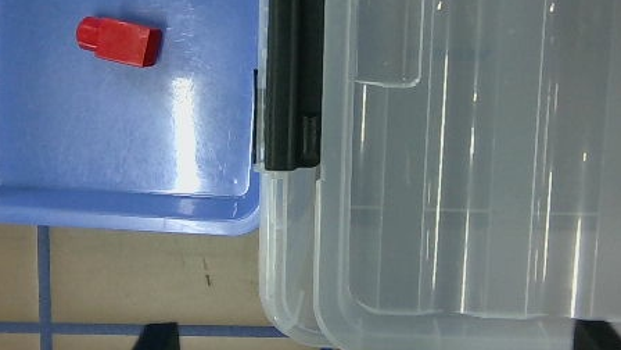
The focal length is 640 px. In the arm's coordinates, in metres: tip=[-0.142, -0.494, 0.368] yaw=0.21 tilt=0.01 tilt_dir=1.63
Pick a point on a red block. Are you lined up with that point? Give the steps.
Red block: pixel (122, 42)
Spot straight below the gripper: (345, 123)
Offset right in the image ≈ -0.171 m
Offset up in the image ≈ 0.069 m
Image right, in the arm's axes = (cos(yaw), sin(yaw)) = (cos(0.21), sin(0.21)) = (0.978, 0.208)
Image up, in the arm's axes = (-sin(yaw), cos(yaw)) = (-0.208, 0.978)
Move = offset right × image right + offset up × image up = -0.171 × (0.978, 0.208) + 0.069 × (-0.208, 0.978) = (-0.182, 0.032) m
New position = tip + move = (-0.142, -0.494) + (-0.182, 0.032) = (-0.324, -0.462) m
Distance to move = √((-0.182)² + 0.032²) = 0.185 m
Lined up (within 0.02 m)? 0.185 ≥ 0.02, so no
